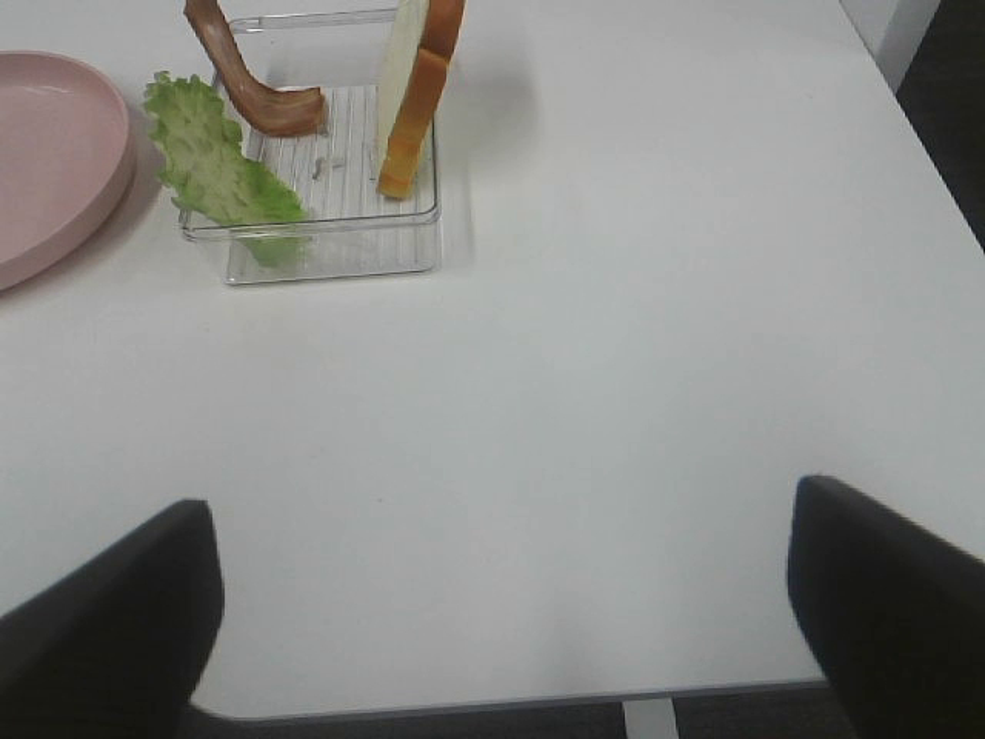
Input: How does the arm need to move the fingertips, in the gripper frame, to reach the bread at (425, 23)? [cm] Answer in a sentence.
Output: The fingertips need to go 2.6 cm left, 8.2 cm up and 30.3 cm forward.
